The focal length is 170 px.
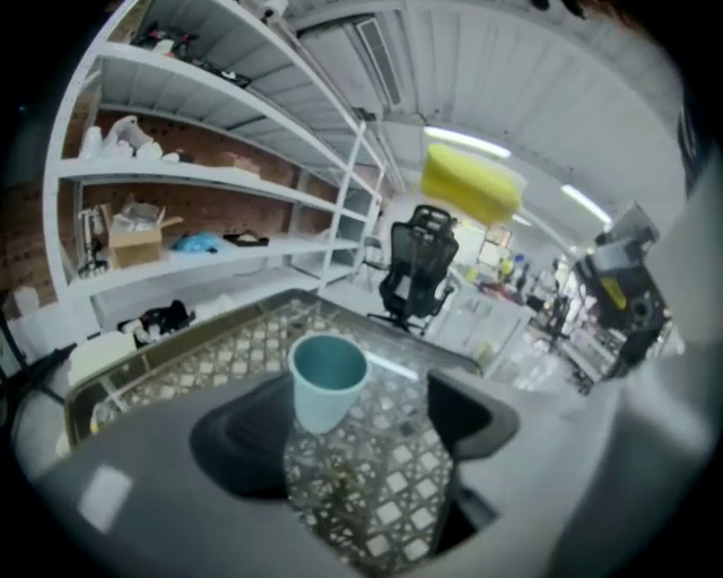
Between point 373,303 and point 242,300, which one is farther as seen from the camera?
point 373,303

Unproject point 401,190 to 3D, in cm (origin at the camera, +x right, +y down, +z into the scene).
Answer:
(124.2, -324.0, 505.4)

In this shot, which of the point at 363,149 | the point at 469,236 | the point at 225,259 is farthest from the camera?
the point at 469,236

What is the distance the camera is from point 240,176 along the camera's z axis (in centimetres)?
65.2

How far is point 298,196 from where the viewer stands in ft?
3.582

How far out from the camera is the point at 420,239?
1074 millimetres

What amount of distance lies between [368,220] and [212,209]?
2118 mm

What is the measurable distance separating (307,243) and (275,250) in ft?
1.783

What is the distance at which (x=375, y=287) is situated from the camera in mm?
2782

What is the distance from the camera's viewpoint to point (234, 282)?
130.3 centimetres

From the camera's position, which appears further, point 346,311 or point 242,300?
point 242,300

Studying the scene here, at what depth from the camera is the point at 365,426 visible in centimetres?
21.3

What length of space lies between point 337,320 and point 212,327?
29.9cm

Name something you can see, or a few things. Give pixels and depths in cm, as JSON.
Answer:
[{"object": "cup", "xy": [329, 381], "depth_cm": 21.0}]

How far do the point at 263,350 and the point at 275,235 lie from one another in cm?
161.4

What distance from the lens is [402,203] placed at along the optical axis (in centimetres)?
521.9

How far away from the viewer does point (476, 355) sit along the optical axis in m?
1.460

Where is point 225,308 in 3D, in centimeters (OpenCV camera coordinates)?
(-88.1, 12.7, 90.9)
